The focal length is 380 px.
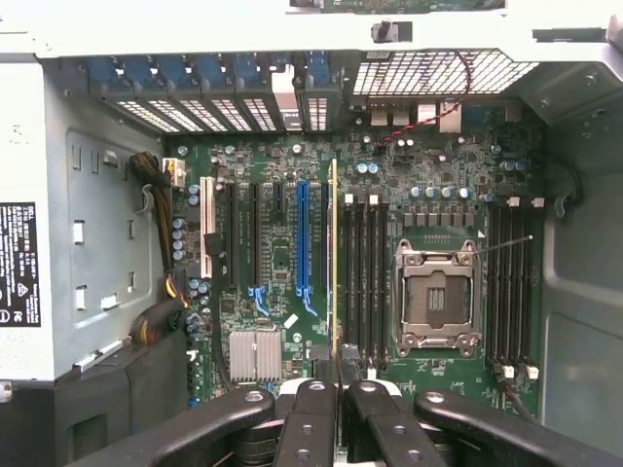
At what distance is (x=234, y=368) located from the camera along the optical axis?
0.331 m

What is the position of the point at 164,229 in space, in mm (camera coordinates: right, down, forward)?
(-124, -8, 327)

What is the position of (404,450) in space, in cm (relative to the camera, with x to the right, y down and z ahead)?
(1.9, 4.2, 7.6)

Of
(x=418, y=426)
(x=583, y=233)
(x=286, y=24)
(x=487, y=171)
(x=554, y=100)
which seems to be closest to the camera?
(x=418, y=426)

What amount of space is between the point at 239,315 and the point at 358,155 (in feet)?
0.574

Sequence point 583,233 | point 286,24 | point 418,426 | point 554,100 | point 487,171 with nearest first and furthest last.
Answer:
point 418,426
point 286,24
point 554,100
point 583,233
point 487,171

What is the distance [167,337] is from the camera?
28.8 centimetres

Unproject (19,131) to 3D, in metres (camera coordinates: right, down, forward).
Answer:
(-0.146, -0.054, 0.191)

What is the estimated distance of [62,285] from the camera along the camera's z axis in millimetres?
206

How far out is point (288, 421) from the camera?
0.088 m

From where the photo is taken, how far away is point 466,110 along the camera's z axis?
0.316m

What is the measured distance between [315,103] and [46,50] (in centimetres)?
14.6

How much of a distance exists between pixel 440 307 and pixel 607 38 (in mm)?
216

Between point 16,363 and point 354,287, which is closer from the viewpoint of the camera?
point 16,363

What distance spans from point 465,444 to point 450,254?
0.251 metres

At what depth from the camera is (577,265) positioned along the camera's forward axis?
0.292 metres

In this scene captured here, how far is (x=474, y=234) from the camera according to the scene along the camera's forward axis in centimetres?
33.0

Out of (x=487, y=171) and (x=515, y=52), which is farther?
(x=487, y=171)

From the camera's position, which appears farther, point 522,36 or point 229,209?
point 229,209

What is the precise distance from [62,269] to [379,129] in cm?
25.1

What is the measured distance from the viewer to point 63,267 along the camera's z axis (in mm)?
206

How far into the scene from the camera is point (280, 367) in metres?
0.336

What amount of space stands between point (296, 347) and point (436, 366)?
0.408ft
